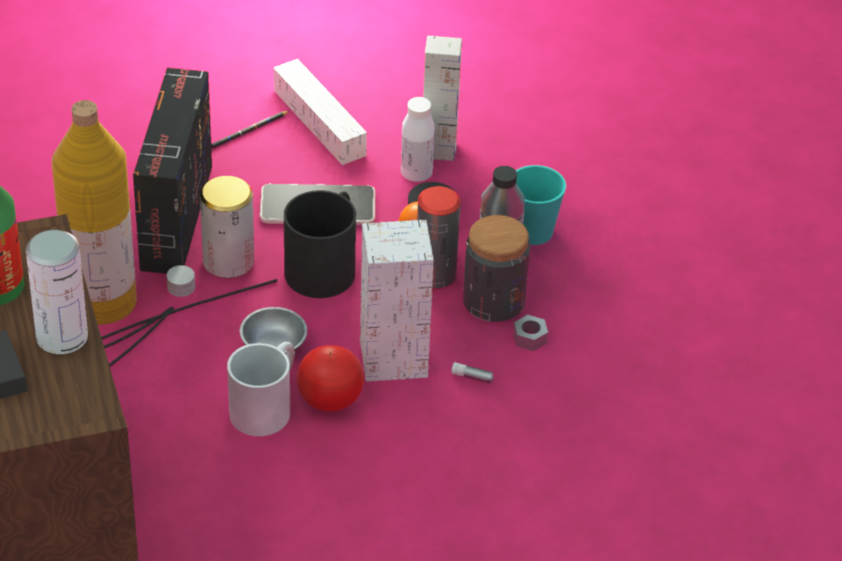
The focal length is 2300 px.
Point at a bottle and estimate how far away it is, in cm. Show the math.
Pixel: (417, 141)
Edge pixels: (401, 138), (433, 139)
Size in pixels = sqrt((433 - 401)^2 + (139 - 138)^2) = 32 px
Physical size: about 4.2 cm
Distance = focal length * physical size / size in pixels = 2300 * 4.2 / 32 = 301.9 cm
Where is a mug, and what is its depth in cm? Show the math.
Pixel: (260, 387)
Edge pixels: (260, 344), (260, 436)
Size in pixels = 436 - 344 = 92 px
Physical size: about 10.9 cm
Distance = focal length * physical size / size in pixels = 2300 * 10.9 / 92 = 272.5 cm
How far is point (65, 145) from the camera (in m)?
2.692
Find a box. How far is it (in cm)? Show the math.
Pixel: (173, 170)
Edge pixels: (144, 271), (200, 71)
Size in pixels = sqrt((200 - 144)^2 + (271 - 71)^2) = 208 px
Physical size: about 26.9 cm
Distance = focal length * physical size / size in pixels = 2300 * 26.9 / 208 = 297.5 cm
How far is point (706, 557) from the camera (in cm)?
261.2
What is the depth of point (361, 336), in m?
2.816
